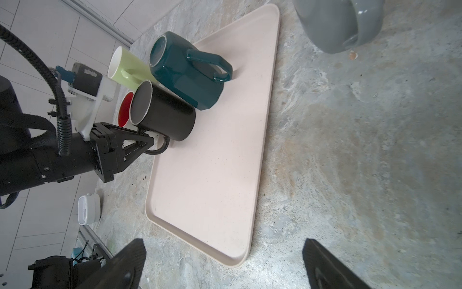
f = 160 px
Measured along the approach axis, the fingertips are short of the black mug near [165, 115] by 23.0 cm.
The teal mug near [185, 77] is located 23.9 cm from the end effector's fingertips.
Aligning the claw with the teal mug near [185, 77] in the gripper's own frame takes 6.4 cm to the left and 7.3 cm up.
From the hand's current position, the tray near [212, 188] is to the left.
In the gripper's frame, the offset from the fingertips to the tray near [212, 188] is 2.1 cm to the left, 8.9 cm down and 16.4 cm forward.
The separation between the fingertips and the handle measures 28.8 cm.
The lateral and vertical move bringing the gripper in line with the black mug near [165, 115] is 10.9 cm to the left and 1.3 cm up.
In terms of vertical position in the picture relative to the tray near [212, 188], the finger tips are further down.
